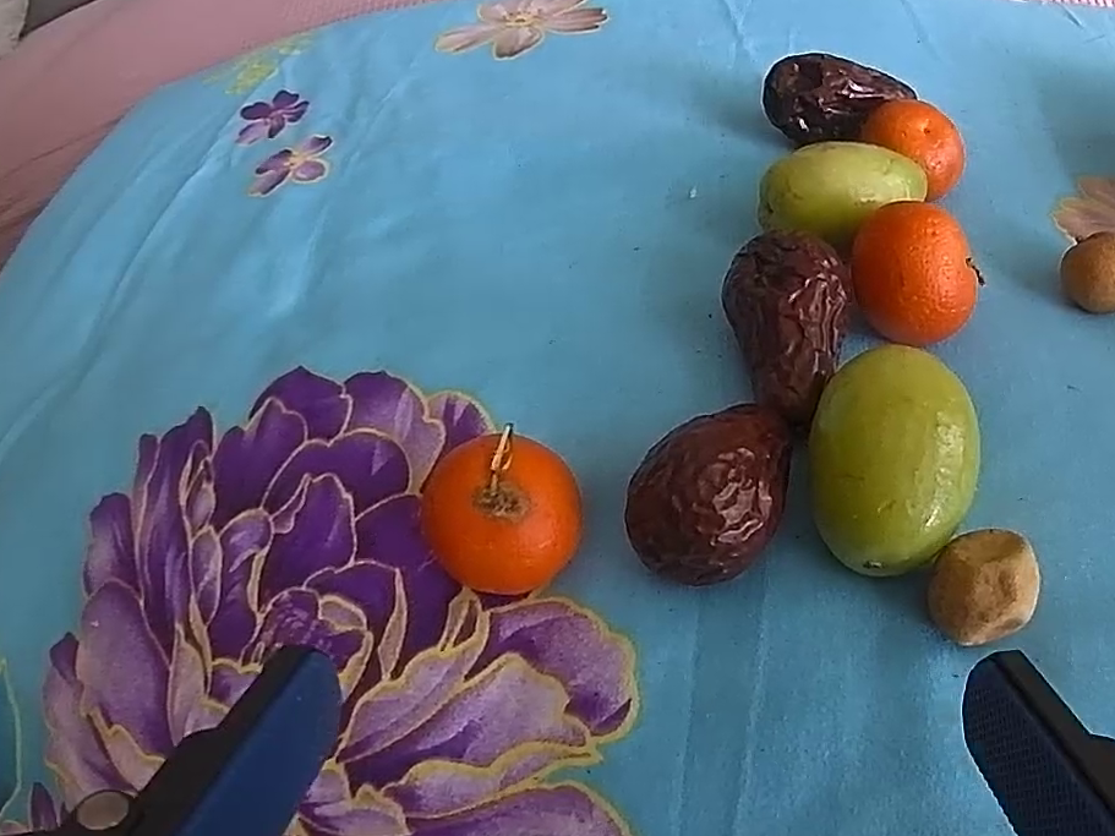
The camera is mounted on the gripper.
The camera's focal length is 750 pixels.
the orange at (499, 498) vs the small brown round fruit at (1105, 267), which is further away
The small brown round fruit, I'd say.

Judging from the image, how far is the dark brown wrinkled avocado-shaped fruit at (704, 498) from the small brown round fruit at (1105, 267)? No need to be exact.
6 inches or so.

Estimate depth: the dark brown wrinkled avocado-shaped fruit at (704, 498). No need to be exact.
Close to 6 inches.

